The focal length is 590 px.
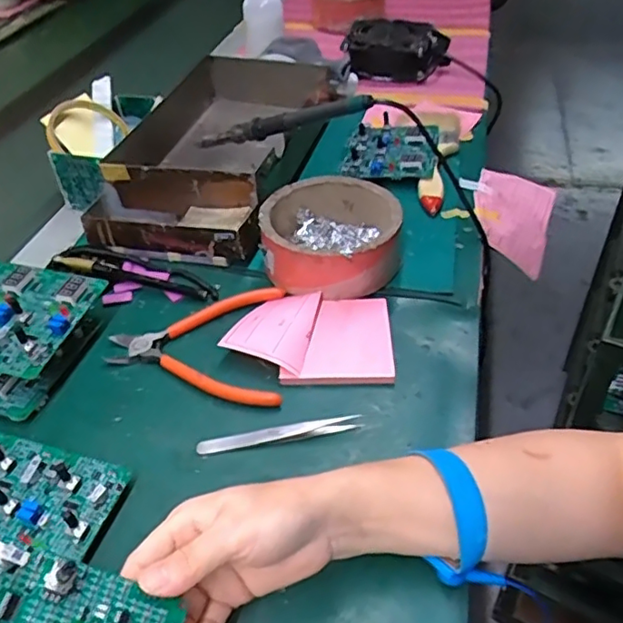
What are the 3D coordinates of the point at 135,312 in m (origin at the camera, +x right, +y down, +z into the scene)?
(-0.151, 0.001, 0.506)

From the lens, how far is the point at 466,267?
1.728 ft

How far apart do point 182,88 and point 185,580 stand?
581 mm

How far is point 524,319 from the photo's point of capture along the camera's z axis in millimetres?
1541

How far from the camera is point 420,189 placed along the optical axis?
60.8cm

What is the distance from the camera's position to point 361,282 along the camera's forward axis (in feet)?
1.597

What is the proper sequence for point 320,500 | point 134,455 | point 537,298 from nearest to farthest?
point 320,500
point 134,455
point 537,298

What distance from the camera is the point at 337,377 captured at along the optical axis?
1.435ft

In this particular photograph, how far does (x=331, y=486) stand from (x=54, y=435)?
0.228 meters

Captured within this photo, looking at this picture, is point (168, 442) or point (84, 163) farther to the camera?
point (84, 163)

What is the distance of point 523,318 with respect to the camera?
60.65 inches

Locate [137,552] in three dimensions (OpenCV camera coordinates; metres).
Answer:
(-0.084, 0.117, 0.284)

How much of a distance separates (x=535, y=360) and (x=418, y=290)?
1147mm

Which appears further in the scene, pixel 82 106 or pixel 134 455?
pixel 82 106

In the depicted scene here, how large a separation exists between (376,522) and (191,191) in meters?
0.357

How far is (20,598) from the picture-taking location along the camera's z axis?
243 millimetres

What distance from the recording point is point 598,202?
2094 mm

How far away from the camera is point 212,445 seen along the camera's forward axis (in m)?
0.404

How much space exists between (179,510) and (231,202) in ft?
1.067

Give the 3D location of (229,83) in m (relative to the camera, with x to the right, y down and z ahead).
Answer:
(-0.103, -0.286, 0.736)

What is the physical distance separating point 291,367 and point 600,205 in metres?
1.980

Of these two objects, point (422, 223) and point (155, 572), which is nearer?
point (155, 572)

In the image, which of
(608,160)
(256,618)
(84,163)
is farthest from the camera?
(608,160)
